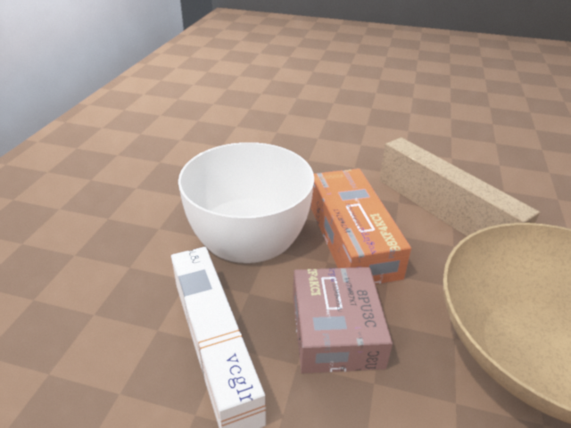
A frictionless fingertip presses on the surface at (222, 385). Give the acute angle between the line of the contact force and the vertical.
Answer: 0°
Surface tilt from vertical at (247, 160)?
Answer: 5°
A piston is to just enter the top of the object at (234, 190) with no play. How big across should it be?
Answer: 4 inches
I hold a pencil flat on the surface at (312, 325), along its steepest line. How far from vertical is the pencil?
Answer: 90°
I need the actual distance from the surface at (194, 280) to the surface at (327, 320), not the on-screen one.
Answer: 4 inches
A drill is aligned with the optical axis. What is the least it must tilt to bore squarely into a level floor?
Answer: 52°
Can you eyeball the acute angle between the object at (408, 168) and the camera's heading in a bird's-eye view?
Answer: 37°
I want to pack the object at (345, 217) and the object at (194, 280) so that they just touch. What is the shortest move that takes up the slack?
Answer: 4 inches
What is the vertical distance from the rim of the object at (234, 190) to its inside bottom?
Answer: 2 inches
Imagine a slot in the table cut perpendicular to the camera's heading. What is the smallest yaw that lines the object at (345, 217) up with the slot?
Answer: 77°
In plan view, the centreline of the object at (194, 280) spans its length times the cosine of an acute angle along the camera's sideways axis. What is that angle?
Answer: 68°
